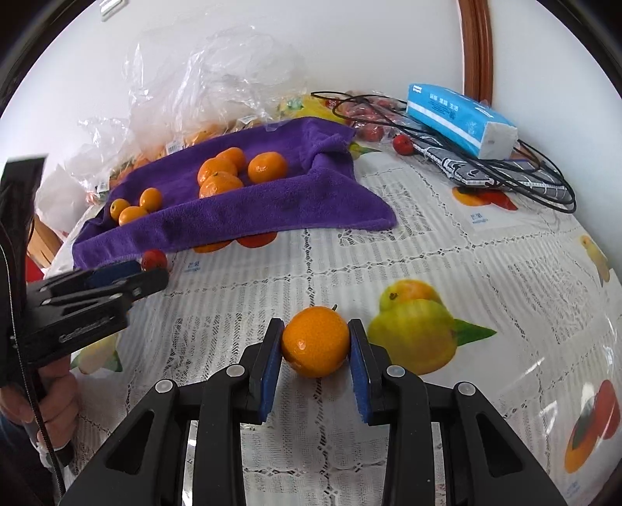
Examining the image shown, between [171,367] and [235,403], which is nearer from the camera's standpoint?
[235,403]

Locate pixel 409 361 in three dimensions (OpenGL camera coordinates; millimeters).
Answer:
(49, -49, -110)

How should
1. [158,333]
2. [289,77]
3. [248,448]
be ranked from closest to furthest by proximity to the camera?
[248,448] < [158,333] < [289,77]

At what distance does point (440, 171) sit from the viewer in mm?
231

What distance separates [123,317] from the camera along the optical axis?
3.93 inches

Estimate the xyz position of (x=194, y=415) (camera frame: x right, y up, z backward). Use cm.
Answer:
(-4.2, -5.2, -6.3)

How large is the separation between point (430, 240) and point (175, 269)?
20.9cm

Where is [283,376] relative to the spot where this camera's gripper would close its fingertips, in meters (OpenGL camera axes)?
(-0.017, -0.021, 0.017)

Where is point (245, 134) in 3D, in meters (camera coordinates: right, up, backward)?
(-0.106, 0.197, -0.313)

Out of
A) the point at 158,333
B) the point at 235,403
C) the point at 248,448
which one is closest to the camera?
the point at 235,403

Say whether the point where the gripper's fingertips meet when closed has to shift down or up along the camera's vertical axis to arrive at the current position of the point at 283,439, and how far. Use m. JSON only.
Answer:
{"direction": "down", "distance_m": 0.045}

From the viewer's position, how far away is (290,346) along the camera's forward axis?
10.0 centimetres

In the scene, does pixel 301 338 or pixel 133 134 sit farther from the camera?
pixel 133 134

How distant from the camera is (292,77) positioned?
26.5 centimetres

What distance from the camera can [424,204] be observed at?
0.633 feet

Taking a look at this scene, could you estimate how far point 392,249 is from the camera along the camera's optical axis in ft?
0.542

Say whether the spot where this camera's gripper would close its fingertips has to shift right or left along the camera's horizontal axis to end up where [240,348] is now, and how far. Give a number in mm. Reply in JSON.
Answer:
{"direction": "left", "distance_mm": 45}

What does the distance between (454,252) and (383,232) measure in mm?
57

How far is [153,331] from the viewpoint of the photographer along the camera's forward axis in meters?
0.143

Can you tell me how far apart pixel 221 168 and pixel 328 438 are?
24.2cm

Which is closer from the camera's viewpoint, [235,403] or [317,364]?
[235,403]

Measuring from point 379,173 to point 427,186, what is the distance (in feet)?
0.180

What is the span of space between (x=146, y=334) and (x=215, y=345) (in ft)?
0.219

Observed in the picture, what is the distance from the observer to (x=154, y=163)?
1.043 ft

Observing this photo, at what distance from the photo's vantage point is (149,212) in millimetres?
240

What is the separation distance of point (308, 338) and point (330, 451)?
0.056m

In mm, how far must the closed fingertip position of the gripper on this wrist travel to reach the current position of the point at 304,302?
23
